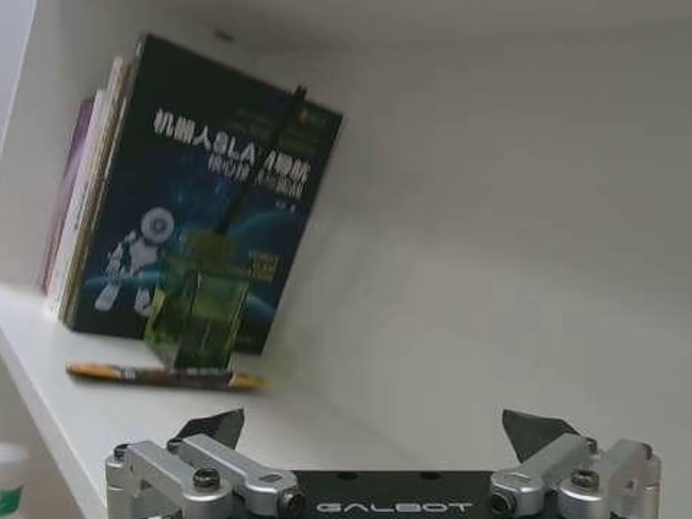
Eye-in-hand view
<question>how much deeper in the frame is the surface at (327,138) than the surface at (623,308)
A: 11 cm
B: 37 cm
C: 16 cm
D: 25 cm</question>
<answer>D</answer>
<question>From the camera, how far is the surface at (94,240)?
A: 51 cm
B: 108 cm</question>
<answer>A</answer>
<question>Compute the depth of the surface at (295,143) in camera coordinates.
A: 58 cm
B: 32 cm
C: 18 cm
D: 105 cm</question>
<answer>A</answer>
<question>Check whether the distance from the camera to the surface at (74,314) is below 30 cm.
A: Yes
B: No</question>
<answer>B</answer>
